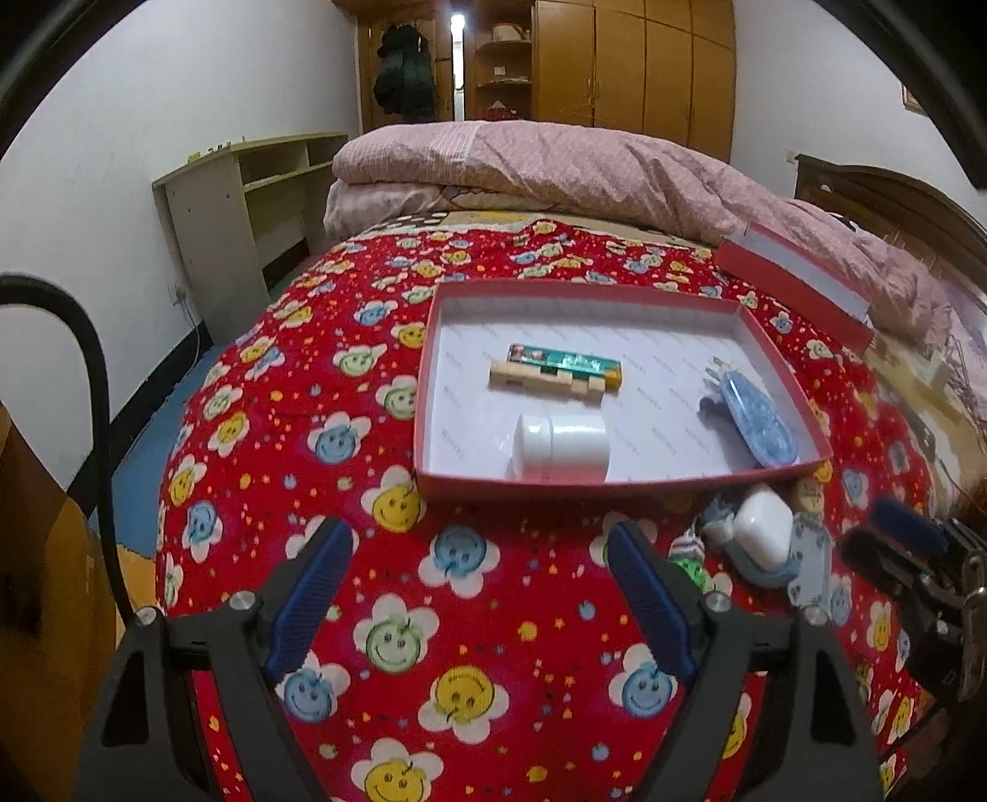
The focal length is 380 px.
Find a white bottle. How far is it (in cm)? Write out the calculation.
Pixel: (565, 446)
Endpoints: (560, 415), (560, 482)
Span in the image = 482 - 415 = 67 px
Physical span ≈ 3.2 cm
Depth = focal length * physical span / span in the image = 380 * 3.2 / 67 = 18.1 cm
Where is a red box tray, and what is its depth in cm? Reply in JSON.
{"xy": [617, 484], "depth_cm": 16.9}
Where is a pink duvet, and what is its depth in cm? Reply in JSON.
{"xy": [556, 166], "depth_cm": 64.4}
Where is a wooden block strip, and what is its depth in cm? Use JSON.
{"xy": [546, 381], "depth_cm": 23.8}
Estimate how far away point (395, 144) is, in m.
0.637
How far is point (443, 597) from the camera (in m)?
0.168
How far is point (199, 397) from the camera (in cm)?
26.4
